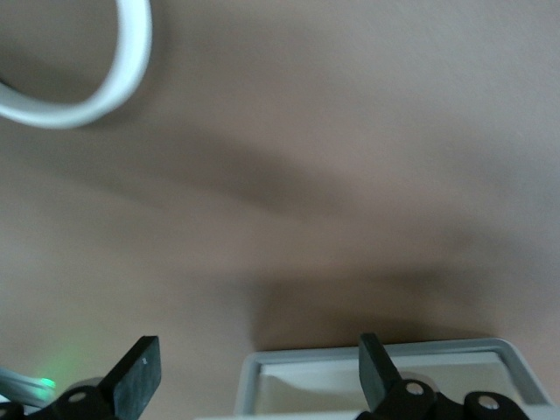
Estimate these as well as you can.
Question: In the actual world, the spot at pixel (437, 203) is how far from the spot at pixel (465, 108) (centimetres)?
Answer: 7.7

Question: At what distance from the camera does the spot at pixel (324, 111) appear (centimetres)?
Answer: 24.8

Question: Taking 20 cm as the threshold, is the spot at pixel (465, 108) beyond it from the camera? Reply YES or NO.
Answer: YES.

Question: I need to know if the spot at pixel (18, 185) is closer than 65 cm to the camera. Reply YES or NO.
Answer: YES.

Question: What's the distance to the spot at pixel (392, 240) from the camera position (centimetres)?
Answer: 30.0

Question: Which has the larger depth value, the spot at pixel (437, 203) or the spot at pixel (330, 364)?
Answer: spot at pixel (330, 364)

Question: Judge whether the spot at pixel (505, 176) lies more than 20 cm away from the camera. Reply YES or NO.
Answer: YES.

